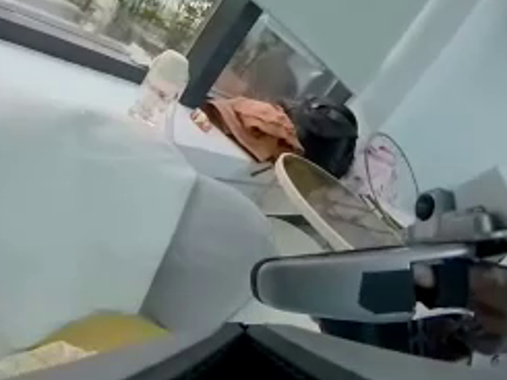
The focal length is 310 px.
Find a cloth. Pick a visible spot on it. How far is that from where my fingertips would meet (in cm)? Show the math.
Where the fingertips would meet: pixel (263, 314), depth ≈ 11.0 cm
Cloth: pixel (257, 127), depth ≈ 108.6 cm
Ahead = object depth - fingertip depth = 108.6 - 11.0 = 97.6 cm
Right of the fingertips ≈ 4.5 cm
Down from the fingertips ≈ -20.8 cm
Straight-line distance = √(ahead² + right² + down²) = √(97.6² + 4.5² + (-20.8)²) = 99.9 cm
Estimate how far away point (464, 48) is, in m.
1.560
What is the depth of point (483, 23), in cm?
151.4
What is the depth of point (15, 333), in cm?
36.9
